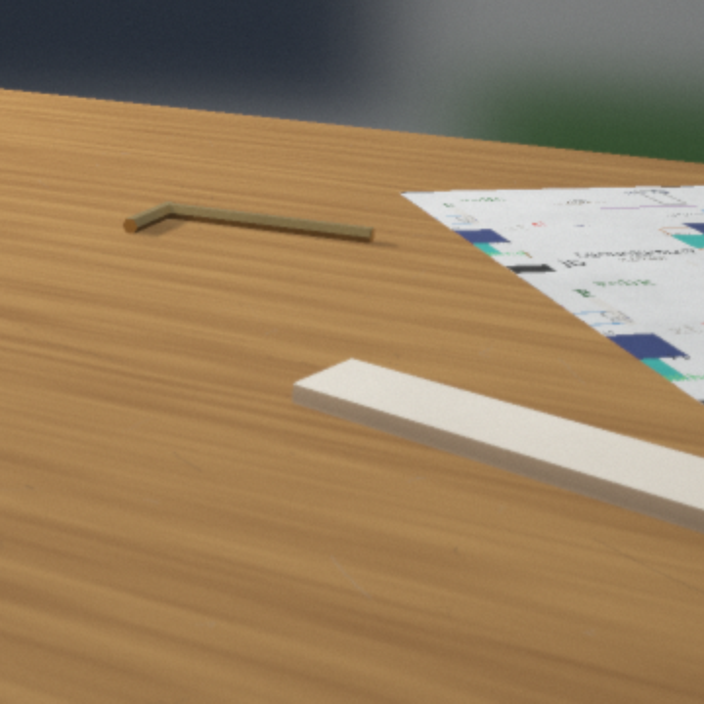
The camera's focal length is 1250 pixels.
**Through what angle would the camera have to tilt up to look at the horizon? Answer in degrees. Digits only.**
19

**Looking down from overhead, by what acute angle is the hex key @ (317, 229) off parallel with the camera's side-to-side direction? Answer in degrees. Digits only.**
19

